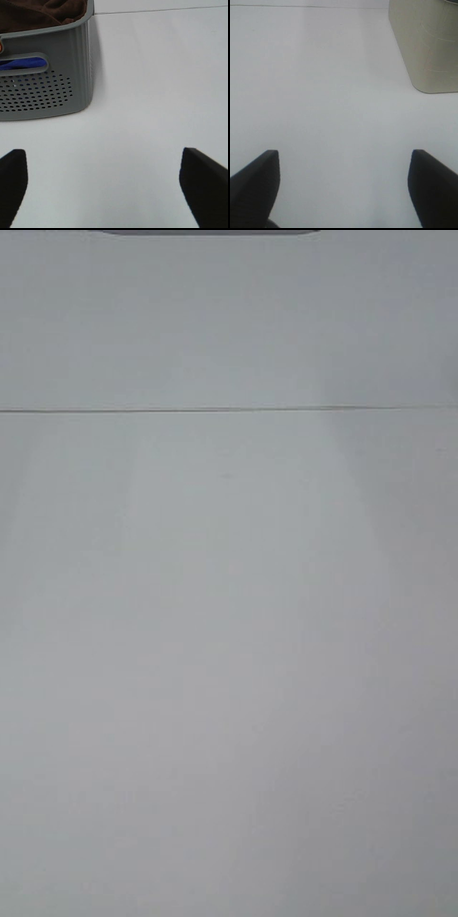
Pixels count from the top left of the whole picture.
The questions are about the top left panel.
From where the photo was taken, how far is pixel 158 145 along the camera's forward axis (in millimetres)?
409

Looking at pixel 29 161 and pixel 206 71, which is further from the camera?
pixel 206 71

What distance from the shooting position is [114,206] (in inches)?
13.68

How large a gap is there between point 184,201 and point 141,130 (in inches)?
5.23

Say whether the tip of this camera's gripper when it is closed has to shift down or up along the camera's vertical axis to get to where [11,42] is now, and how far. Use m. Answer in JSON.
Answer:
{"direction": "up", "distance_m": 0.117}

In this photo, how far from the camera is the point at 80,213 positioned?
34.1 cm

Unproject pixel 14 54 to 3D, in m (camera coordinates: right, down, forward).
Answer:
(-0.132, -0.080, 0.306)

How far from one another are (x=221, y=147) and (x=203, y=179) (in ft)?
1.116

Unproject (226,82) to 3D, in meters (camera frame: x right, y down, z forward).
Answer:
(0.234, -0.066, 0.503)

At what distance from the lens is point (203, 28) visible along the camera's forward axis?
0.623 m

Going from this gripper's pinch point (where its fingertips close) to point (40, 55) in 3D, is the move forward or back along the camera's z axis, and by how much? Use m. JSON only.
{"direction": "forward", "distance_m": 0.193}

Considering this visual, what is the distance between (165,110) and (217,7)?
429 mm

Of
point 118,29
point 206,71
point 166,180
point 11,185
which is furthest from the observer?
point 118,29

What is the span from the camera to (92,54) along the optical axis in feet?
1.833

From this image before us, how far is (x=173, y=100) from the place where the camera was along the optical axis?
471 millimetres

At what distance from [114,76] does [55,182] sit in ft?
0.839

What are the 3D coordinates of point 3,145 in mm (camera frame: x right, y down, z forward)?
(-193, 54, 406)

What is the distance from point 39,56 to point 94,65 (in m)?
0.228

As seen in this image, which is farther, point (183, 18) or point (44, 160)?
point (183, 18)

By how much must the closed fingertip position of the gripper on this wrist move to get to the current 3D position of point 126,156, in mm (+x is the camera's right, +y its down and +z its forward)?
(26, 44, 275)

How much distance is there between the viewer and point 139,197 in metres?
0.356

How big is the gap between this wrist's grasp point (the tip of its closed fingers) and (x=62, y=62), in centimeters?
24.8

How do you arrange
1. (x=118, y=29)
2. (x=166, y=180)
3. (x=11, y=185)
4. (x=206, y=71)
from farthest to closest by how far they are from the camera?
(x=118, y=29) > (x=206, y=71) > (x=166, y=180) > (x=11, y=185)

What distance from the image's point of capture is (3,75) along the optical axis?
1.084 feet

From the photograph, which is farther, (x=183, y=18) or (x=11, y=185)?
(x=183, y=18)

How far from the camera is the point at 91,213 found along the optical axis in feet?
1.119

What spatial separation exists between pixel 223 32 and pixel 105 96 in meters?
0.370
